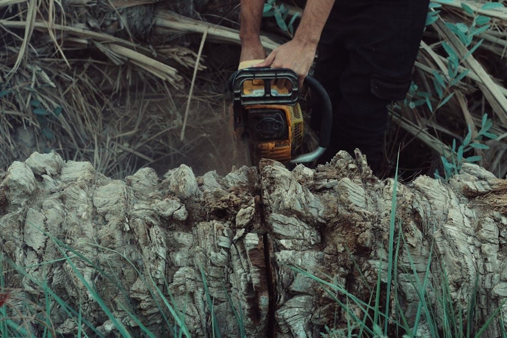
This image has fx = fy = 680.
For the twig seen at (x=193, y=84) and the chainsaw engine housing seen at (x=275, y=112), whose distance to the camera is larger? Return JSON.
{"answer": "twig"}
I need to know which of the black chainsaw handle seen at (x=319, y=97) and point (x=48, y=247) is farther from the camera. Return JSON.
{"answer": "black chainsaw handle seen at (x=319, y=97)"}
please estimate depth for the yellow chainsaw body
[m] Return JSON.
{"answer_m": 1.70}
